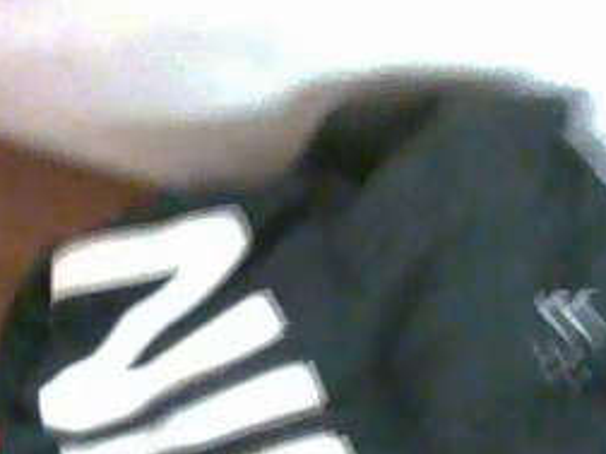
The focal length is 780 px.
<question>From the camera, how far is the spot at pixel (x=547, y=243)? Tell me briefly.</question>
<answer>Looks like 24.3 cm.</answer>
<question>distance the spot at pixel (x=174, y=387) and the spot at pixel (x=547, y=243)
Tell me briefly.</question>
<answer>roughly 12.4 cm</answer>
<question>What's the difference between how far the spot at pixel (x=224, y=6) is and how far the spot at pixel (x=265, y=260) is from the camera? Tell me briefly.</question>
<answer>7.6 cm farther.</answer>
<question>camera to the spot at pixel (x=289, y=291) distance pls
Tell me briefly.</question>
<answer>I'd estimate 25.2 cm.</answer>
